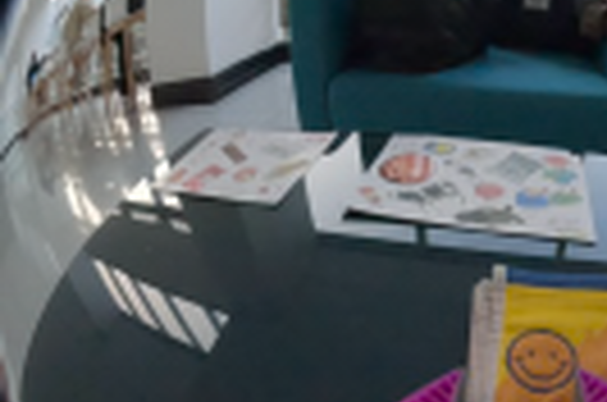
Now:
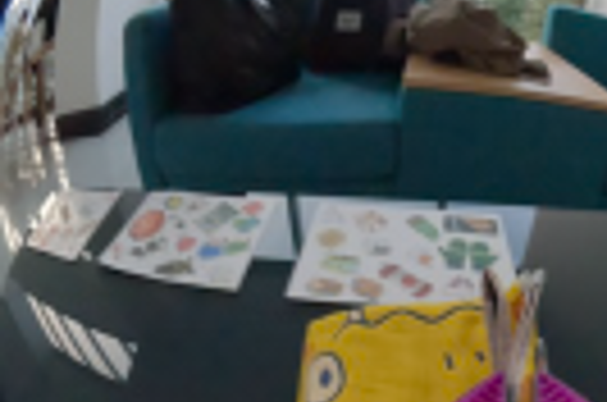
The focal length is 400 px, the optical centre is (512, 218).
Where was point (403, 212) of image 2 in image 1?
out of view
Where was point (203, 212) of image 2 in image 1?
[492, 160]
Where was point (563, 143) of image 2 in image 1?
out of view
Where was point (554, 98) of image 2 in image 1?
out of view
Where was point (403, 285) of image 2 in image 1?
out of view
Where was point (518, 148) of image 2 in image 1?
out of view
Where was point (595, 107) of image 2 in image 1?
out of view
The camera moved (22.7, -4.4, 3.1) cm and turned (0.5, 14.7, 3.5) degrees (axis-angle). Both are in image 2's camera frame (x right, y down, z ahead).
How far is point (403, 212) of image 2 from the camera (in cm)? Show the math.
Match in image 1: out of view, so can't triangulate
Estimated depth ≈ 43.2 cm
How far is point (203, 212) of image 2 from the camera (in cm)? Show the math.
Match in image 1: (492, 160)
Lens distortion: too large to triangulate
Estimated depth ≈ 35.2 cm
